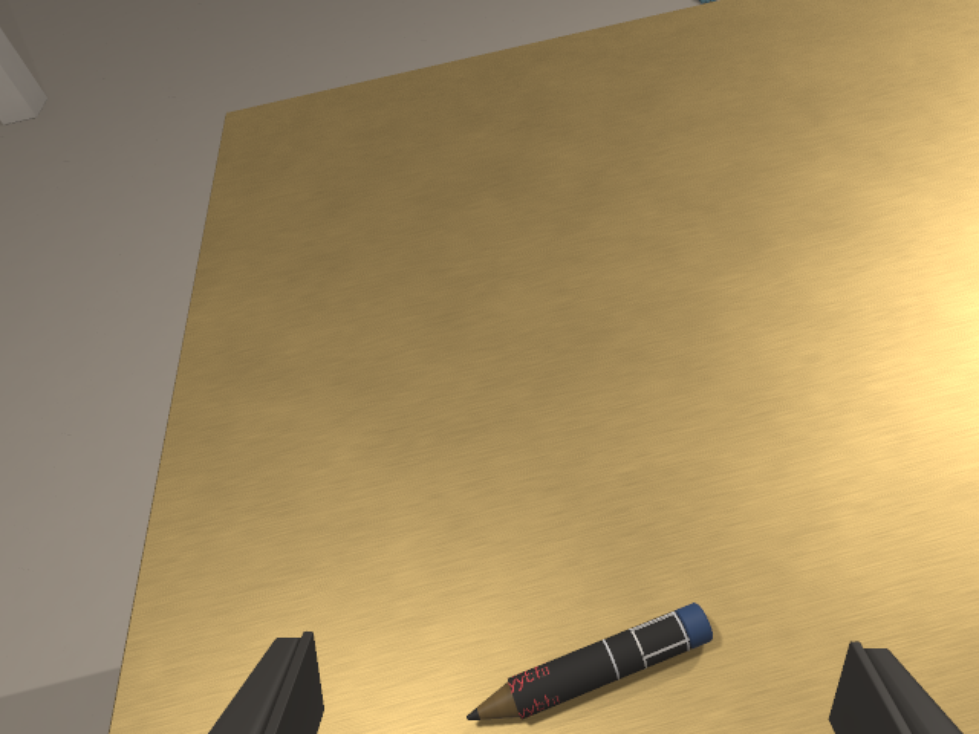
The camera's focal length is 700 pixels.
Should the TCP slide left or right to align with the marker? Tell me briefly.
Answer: Right, that's it.
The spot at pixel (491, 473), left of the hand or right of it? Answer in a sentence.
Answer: The answer is left.
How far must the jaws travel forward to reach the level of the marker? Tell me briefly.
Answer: Roughly 0.12 metres ahead of the tips.
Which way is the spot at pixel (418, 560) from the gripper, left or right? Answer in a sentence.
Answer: The answer is left.
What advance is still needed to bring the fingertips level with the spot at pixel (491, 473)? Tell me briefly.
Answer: Something like 0.23 metres.
